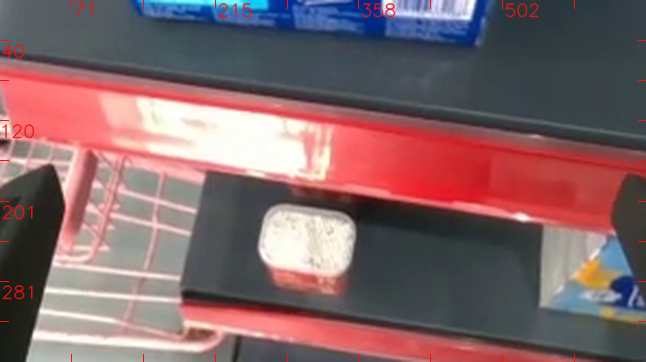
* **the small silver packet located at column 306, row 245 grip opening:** 0.086 metres
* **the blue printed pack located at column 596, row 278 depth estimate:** 0.605 metres
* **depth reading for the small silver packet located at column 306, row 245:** 0.678 metres
